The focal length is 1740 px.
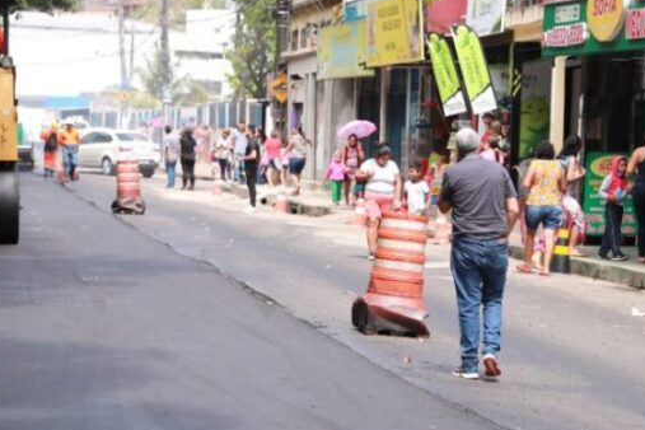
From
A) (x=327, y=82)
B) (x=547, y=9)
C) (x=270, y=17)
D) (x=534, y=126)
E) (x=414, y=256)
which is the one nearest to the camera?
(x=414, y=256)

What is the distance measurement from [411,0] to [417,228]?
2460 centimetres

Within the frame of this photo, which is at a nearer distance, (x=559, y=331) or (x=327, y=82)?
(x=559, y=331)

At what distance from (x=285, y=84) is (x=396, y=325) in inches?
1596

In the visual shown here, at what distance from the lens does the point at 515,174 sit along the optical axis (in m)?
33.0

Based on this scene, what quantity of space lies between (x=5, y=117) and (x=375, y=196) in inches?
195

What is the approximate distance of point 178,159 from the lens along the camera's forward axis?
185 feet

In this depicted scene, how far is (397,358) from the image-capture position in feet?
43.9

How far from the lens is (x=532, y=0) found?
34.0 m

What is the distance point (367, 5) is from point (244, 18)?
27.2 m

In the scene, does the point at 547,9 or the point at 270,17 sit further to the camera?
the point at 270,17

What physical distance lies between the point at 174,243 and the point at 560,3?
7499mm

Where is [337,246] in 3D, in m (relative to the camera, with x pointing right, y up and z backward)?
(0.23, -0.47, -26.43)

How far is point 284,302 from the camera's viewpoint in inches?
676

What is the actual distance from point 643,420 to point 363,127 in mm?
26357

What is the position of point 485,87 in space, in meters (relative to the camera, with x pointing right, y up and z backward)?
(2.73, 2.15, -29.50)

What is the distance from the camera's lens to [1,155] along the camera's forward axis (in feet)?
73.4

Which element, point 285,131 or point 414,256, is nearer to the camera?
point 414,256

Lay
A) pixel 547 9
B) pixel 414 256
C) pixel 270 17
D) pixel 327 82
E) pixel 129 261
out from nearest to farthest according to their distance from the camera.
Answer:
1. pixel 414 256
2. pixel 129 261
3. pixel 547 9
4. pixel 327 82
5. pixel 270 17

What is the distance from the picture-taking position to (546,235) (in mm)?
23080

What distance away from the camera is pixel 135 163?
33395 mm

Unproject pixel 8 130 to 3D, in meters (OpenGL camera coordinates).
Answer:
(-4.09, 1.10, -22.48)

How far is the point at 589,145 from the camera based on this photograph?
30.8m
